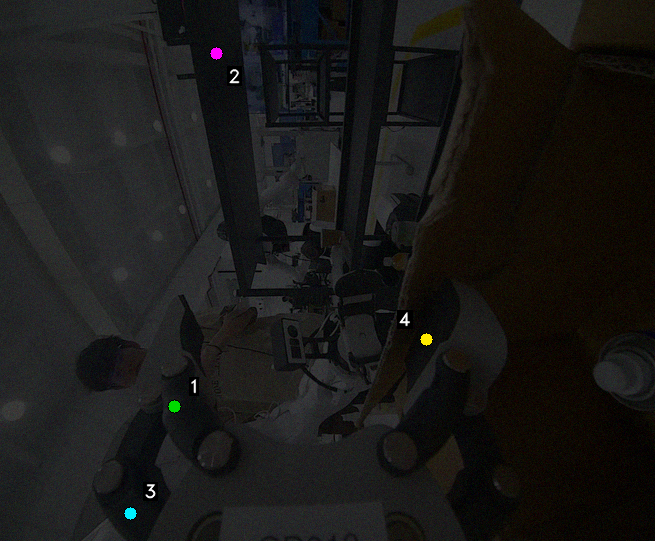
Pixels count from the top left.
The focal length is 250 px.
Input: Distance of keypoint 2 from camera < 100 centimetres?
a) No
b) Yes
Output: b
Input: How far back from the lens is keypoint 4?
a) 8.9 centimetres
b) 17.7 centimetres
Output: a
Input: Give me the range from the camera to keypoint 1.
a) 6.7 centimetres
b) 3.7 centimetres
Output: a
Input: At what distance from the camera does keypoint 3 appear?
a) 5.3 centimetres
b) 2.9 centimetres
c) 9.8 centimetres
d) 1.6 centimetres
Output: a
